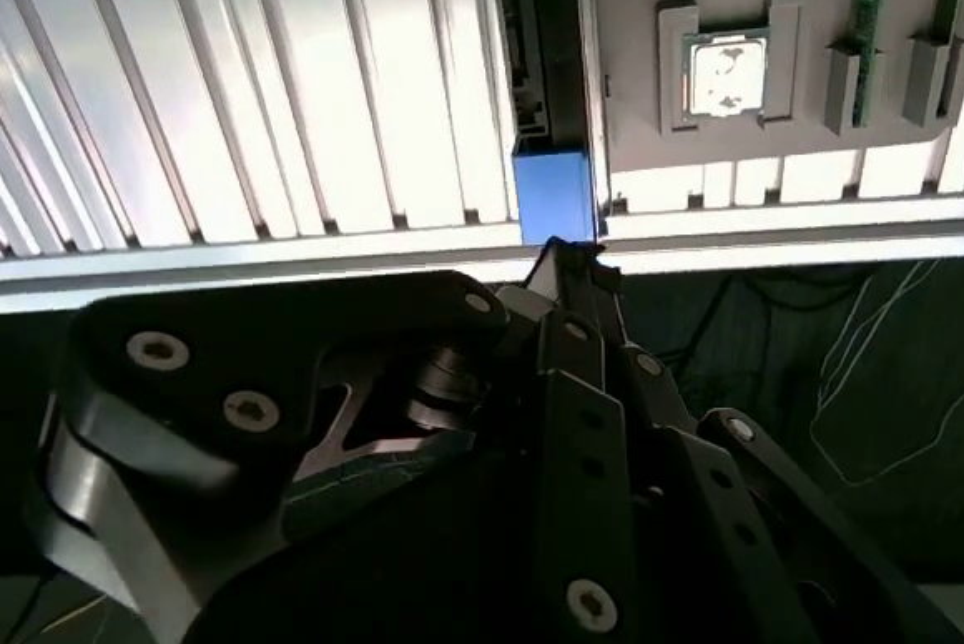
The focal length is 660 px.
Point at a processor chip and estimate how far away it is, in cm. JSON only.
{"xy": [725, 70], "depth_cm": 29.1}
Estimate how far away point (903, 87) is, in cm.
29.9
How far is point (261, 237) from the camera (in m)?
0.371
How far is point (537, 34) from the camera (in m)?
0.163
